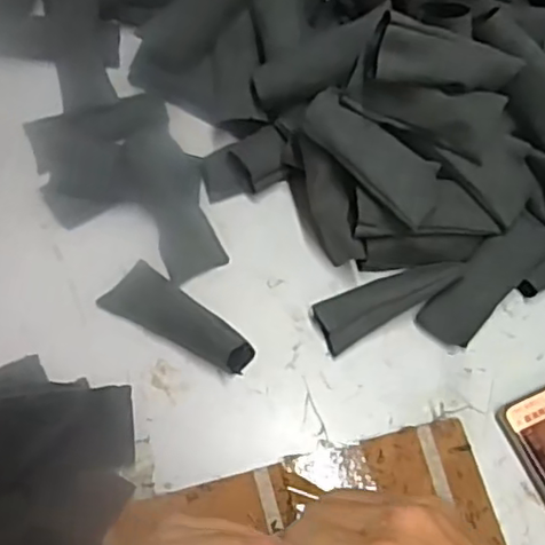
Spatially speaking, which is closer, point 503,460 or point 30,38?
point 503,460

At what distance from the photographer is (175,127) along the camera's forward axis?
57.9cm

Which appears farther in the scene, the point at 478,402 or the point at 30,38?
the point at 30,38

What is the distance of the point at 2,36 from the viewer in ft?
1.99

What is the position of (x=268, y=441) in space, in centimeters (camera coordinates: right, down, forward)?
(-0.2, 11.2, 45.6)

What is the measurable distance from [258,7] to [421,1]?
0.12 meters

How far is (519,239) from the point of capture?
19.34 inches

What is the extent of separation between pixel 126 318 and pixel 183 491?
0.13 meters

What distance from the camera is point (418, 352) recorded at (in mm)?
485

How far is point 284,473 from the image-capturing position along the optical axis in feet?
1.42

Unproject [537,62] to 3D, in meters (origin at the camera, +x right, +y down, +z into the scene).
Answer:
(0.172, -0.132, 0.476)

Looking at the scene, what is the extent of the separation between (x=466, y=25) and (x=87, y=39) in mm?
287

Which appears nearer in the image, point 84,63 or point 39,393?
point 39,393

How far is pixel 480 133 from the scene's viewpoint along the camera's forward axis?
0.48m

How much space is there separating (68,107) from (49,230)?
0.10 m

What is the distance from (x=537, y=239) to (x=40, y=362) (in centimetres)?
34.8

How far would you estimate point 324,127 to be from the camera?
1.543 ft

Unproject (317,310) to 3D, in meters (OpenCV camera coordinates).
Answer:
(0.032, 0.028, 0.488)

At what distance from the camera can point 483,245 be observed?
0.50 m

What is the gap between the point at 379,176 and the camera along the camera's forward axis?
46.6 cm

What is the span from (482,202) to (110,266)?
10.32 inches
